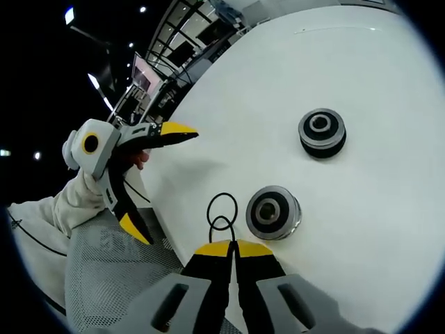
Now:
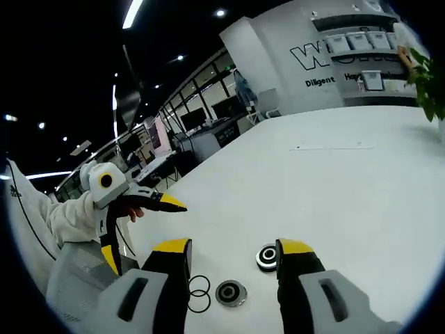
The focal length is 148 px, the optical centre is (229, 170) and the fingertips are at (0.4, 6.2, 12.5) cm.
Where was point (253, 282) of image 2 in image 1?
[305, 180]
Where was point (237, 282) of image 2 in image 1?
[279, 185]
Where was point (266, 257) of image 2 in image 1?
[316, 129]
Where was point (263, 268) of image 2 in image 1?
[316, 152]
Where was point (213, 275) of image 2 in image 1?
[239, 188]
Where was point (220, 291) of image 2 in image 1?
[253, 212]
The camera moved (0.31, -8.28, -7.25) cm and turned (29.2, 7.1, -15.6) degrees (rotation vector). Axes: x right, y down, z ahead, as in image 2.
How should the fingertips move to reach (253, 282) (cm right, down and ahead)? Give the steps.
Same point in image 1: (305, 180)
Lens distortion: large, but it mostly cancels out here
Without the rotation = (305, 180) rotated by (-29.2, -7.1, 15.6) degrees = (279, 285)
Disparity in x = 279 - 253 = 26 px
Pixels from centre = 279 - 229 = 50 px
Depth = (focal length × move right - pixels from centre × move ahead) / disparity = (148 × 0.31 - 50 × (-7.25)) / 26 = (45.88 - (-362.5)) / 26 = 408.38 / 26 = 15.7 cm
Right of the camera ≈ 3.3 cm
Down from the camera ≈ 15.1 cm
From the fingertips = (right, down, depth) - fingertips = (3.3, 15.1, 15.7) - (0.4, 6.2, 12.5) = (2.9, 8.9, 3.2) cm
Is that point where the fingertips would close? no
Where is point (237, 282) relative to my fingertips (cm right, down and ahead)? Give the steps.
Same point in image 1: (279, 185)
Lens distortion: large, but it mostly cancels out here
Without the rotation = (279, 185) rotated by (-29.2, -7.1, 15.6) degrees = (250, 285)
Disparity in x = 250 - 237 = 13 px
Pixels from centre = 250 - 229 = 21 px
Depth = (focal length × move right - pixels from centre × move ahead) / disparity = (148 × 0.31 - 21 × (-7.25)) / 13 = (45.88 - (-152.25)) / 13 = 198.13 / 13 = 15.2 cm
Right of the camera ≈ 1.0 cm
Down from the camera ≈ 14.5 cm
From the fingertips = (right, down, depth) - fingertips = (1.0, 14.5, 15.2) - (0.4, 6.2, 12.5) = (0.6, 8.3, 2.7) cm
Is that point where the fingertips would close? no
